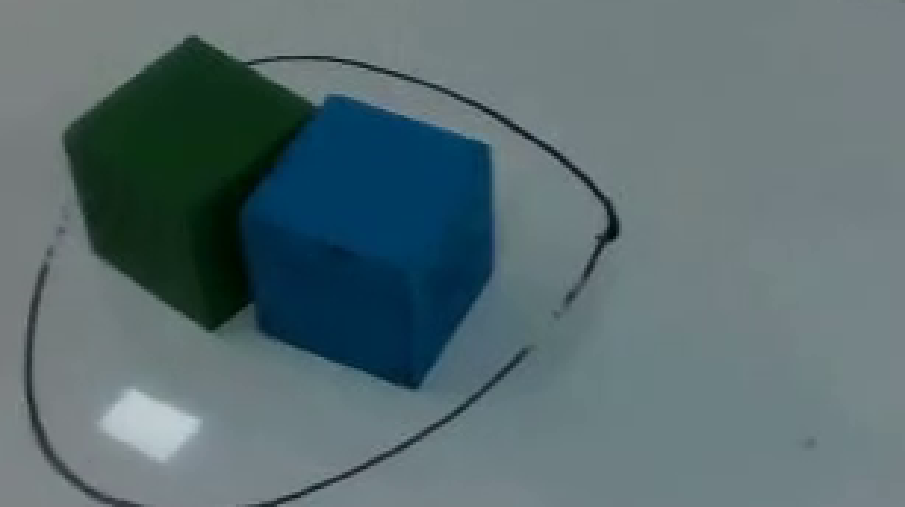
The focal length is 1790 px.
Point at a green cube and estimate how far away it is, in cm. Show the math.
Position in the image: (181, 175)
Opposite edges: (122, 273), (245, 65)
Apparent size = sqrt((245 - 122)^2 + (273 - 65)^2) = 242 px
True size ≈ 6.7 cm
Depth = focal length * true size / apparent size = 1790 * 6.7 / 242 = 49.6 cm
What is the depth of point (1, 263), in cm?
51.5
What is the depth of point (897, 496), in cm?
46.4
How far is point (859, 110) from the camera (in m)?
0.56
